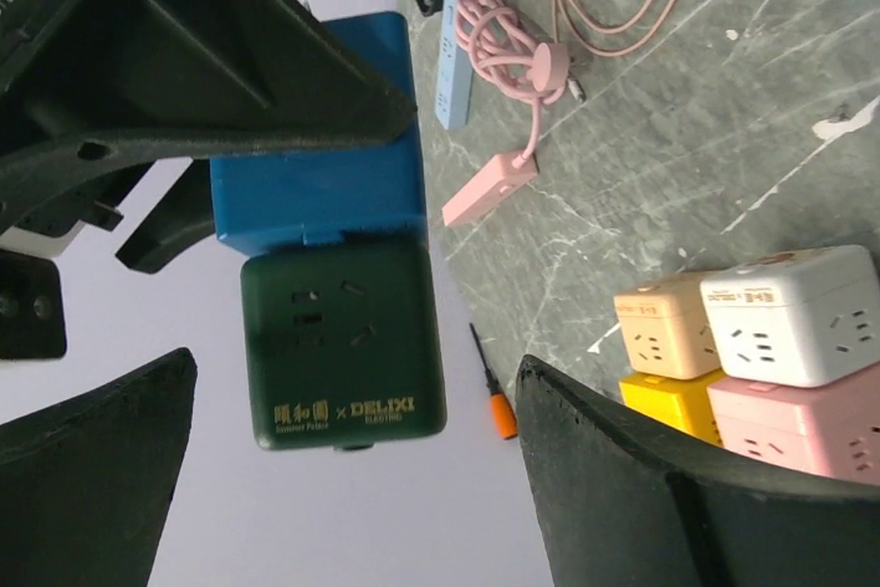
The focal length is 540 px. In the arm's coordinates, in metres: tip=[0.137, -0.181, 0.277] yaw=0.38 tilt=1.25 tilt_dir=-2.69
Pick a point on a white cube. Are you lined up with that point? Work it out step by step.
White cube: pixel (794, 305)
Going straight down, the gripper lands at: (355, 364)
Error right in the image: about -0.006 m (measured in the arm's xy plane; from this camera angle, the point appears right of the landing spot)
Error up in the image: about -0.071 m (measured in the arm's xy plane; from this camera angle, the point appears above the landing spot)
Image right, in the arm's axes = (cos(yaw), sin(yaw)) = (cos(0.38), sin(0.38)) = (0.929, 0.371)
Image up, in the arm's axes = (-sin(yaw), cos(yaw)) = (-0.371, 0.929)
Move = error right * image right + error up * image up = -0.006 * (0.929, 0.371) + (-0.071) * (-0.371, 0.929) = (0.021, -0.068) m
Goal = tip + move = (0.137, -0.181) + (0.021, -0.068) = (0.158, -0.249) m
Distance to move = sqrt(0.021^2 + (-0.068)^2) = 0.071 m
Lined up (within 0.02 m)? 0.071 >= 0.02, so no
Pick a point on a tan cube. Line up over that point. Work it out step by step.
Tan cube: pixel (666, 330)
Going straight down, the gripper lands at: (355, 364)
Error right in the image: about -0.045 m (measured in the arm's xy plane; from this camera angle, the point appears right of the landing spot)
Error up in the image: about -0.150 m (measured in the arm's xy plane; from this camera angle, the point appears above the landing spot)
Image right, in the arm's axes = (cos(yaw), sin(yaw)) = (cos(0.38), sin(0.38)) = (0.929, 0.371)
Image up, in the arm's axes = (-sin(yaw), cos(yaw)) = (-0.371, 0.929)
Move = error right * image right + error up * image up = -0.045 * (0.929, 0.371) + (-0.150) * (-0.371, 0.929) = (0.014, -0.156) m
Goal = tip + move = (0.137, -0.181) + (0.014, -0.156) = (0.151, -0.337) m
Distance to move = sqrt(0.014^2 + (-0.156)^2) = 0.157 m
Lined up before moving (within 0.02 m)? 0.157 >= 0.02, so no
